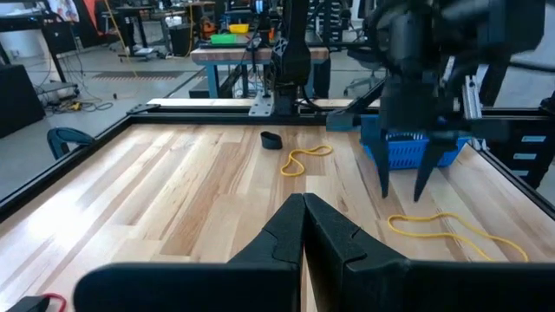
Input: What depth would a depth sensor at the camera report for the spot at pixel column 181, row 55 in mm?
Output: 5562 mm
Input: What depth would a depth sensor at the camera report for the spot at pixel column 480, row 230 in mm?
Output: 343 mm
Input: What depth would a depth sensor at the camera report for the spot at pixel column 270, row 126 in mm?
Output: 632 mm
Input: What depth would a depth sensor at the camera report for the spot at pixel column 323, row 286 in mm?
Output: 76 mm
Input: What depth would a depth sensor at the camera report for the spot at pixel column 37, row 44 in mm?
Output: 3985 mm
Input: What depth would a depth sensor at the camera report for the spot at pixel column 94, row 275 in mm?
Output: 35 mm
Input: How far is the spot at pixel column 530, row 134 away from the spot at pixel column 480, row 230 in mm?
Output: 400 mm
